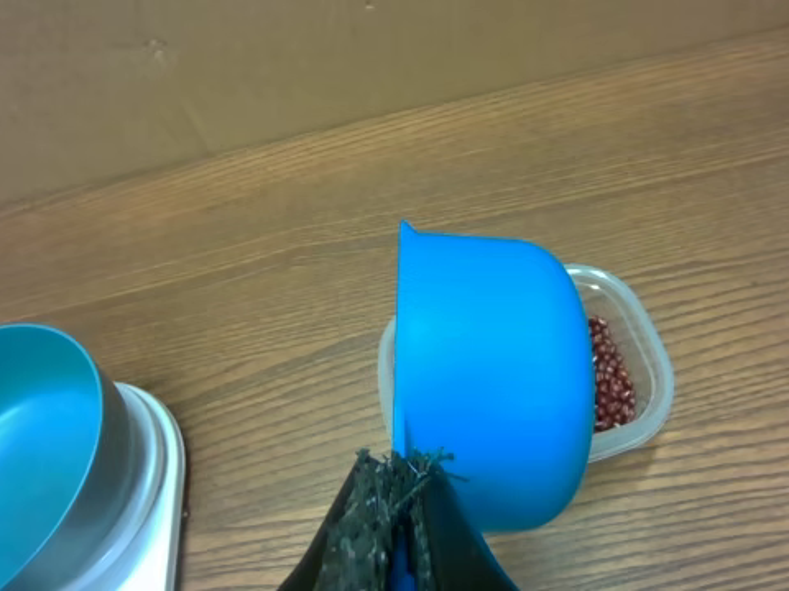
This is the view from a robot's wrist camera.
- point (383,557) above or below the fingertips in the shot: below
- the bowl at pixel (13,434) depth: 36cm
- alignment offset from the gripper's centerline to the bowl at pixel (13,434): 27cm to the left; 16cm down
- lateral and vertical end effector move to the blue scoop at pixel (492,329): 2cm to the right; 2cm up
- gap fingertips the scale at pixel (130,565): 31cm
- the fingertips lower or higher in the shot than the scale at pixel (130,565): higher
